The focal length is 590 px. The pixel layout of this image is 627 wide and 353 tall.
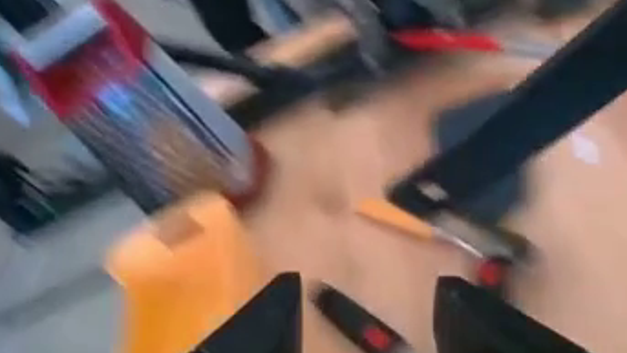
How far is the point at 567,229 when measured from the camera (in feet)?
1.435

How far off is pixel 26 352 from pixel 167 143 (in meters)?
1.988

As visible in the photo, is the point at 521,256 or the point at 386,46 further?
the point at 386,46

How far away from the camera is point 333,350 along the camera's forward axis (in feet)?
1.548

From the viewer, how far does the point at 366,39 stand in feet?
2.340

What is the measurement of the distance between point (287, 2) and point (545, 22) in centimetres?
164.9

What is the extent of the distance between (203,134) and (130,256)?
0.145 m

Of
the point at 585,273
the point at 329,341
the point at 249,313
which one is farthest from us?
the point at 329,341

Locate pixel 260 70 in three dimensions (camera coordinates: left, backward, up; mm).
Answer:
(64, -723, 127)

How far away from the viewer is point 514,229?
0.462 metres

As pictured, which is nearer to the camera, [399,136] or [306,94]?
[399,136]

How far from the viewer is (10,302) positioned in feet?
8.331

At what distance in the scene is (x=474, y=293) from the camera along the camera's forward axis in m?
0.096

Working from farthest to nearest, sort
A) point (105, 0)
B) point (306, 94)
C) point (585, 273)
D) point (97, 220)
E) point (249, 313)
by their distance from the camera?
point (97, 220) → point (306, 94) → point (105, 0) → point (585, 273) → point (249, 313)

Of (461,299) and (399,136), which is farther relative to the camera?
(399,136)

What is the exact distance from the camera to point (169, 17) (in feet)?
10.983

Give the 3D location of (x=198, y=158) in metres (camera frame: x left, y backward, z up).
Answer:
(0.121, -0.626, 0.019)

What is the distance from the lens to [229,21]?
2.438m

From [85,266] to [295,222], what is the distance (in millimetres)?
2071

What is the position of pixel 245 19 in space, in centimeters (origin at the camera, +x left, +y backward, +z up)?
(27.7, -245.3, 64.0)

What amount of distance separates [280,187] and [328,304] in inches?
7.91

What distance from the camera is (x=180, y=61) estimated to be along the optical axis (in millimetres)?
700

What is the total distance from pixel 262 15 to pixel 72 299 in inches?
53.38
